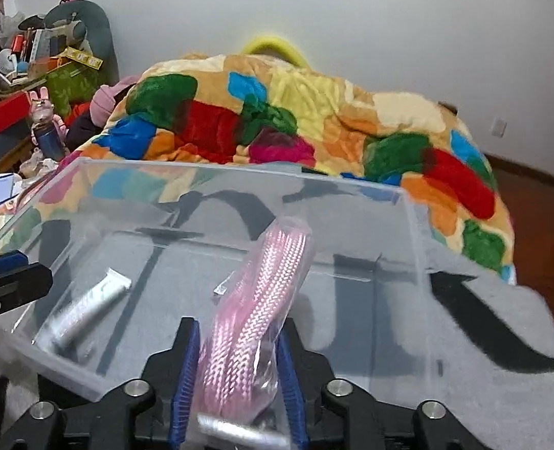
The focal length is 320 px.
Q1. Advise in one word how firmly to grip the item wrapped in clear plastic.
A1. Gently

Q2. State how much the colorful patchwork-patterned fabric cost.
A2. I can't tell from the photo what the fabric cost.

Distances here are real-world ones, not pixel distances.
Q3. How far apart, point to point, are pixel (249, 111) and pixel (310, 333)?
A3. I'd say 56.9 centimetres.

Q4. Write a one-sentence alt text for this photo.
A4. A gripper holds a pink and white item in clear plastic over a transparent bin, with a colorful patterned fabric behind it.

